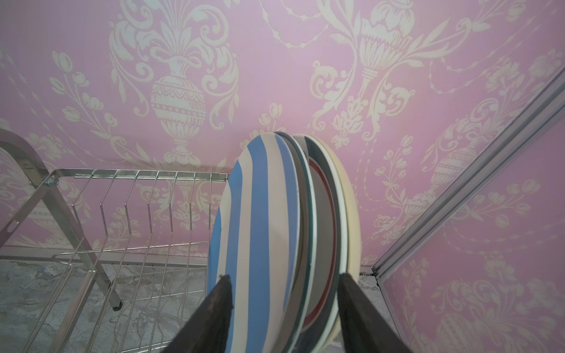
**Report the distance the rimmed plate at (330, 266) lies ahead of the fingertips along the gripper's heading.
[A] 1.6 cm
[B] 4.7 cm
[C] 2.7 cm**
C

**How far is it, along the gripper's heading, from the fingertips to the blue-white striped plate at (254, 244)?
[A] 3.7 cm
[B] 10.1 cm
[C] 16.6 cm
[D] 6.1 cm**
D

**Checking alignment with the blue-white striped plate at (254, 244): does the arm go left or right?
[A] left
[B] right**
A

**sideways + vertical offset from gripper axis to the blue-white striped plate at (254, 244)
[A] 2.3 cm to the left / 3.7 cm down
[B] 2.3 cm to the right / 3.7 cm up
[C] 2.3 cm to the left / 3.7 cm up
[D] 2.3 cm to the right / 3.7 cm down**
A

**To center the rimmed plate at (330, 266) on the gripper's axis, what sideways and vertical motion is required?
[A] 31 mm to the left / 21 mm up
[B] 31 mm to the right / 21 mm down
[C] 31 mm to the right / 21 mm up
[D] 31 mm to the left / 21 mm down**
B

